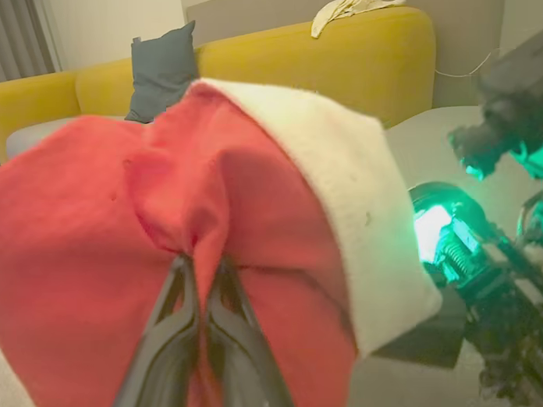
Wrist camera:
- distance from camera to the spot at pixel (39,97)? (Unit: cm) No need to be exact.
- 252 cm
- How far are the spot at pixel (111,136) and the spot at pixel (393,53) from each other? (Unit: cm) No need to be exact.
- 146 cm
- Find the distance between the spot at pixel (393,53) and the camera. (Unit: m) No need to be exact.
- 1.40 m
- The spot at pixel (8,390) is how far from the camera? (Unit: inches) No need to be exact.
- 30 in
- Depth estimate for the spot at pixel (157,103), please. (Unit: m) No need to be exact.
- 1.88 m
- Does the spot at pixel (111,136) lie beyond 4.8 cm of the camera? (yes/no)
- yes
